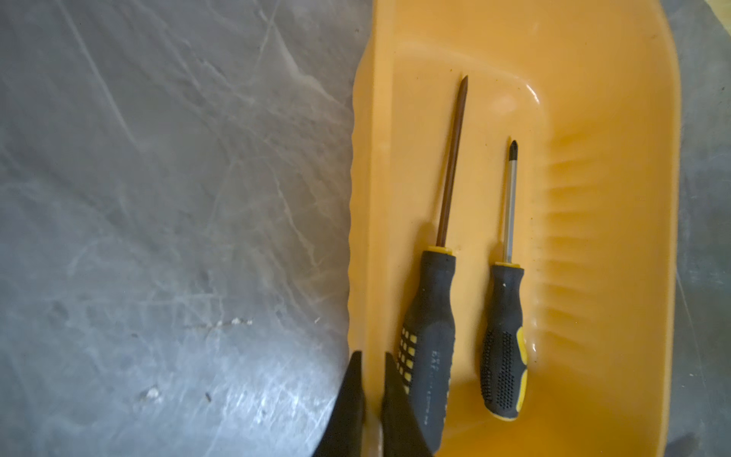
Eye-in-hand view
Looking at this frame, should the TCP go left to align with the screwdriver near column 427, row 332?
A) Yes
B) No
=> B
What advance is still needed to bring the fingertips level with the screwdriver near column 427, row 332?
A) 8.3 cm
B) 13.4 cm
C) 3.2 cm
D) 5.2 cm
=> C
